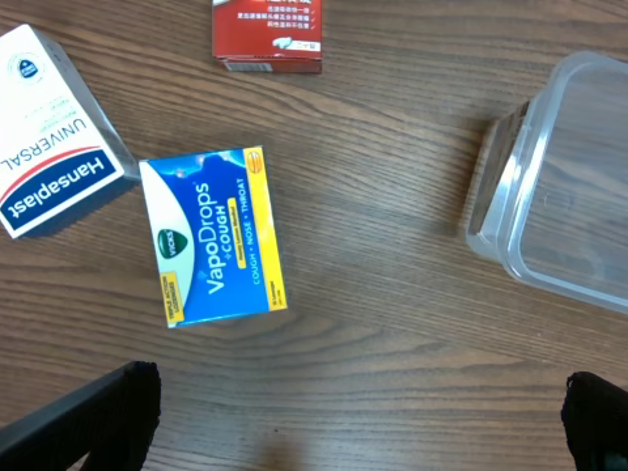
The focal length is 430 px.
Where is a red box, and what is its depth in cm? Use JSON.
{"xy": [267, 30], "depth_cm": 27.5}
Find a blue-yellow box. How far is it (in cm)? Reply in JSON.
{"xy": [206, 189], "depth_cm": 27.9}
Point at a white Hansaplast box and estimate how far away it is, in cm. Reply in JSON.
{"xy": [28, 132], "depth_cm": 25.8}
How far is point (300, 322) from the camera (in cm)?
31.9
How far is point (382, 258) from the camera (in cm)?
32.3
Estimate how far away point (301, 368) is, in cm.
32.1
